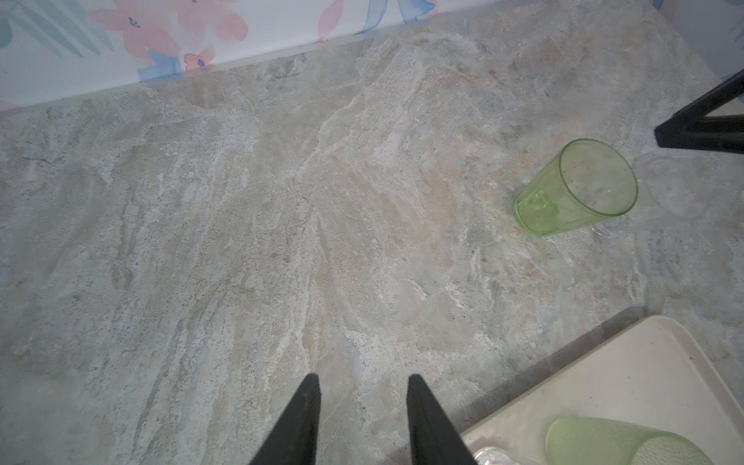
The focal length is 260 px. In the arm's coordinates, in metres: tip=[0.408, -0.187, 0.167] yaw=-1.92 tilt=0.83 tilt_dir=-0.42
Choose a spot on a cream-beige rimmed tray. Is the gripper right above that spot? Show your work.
Cream-beige rimmed tray: at (647, 380)
Where the gripper would land: (351, 361)
Gap right in the picture ≈ 0.295 m
Gap up in the picture ≈ -0.020 m
Picture right, in the arm's axes = (cos(yaw), sin(yaw)) = (cos(-1.92), sin(-1.92)) = (-0.342, -0.940)
Picture up, in the arm's axes = (-sin(yaw), cos(yaw)) = (0.940, -0.342)
Move = gap right × picture right + gap up × picture up = 0.295 × (-0.342, -0.940) + (-0.020) × (0.940, -0.342) = (-0.120, -0.270) m
Goal = tip + move = (0.408, -0.187) + (-0.120, -0.270) = (0.288, -0.457) m
Distance to move = √((-0.120)² + (-0.270)²) = 0.295 m
Lined up (within 0.02 m)? 0.295 ≥ 0.02, so no
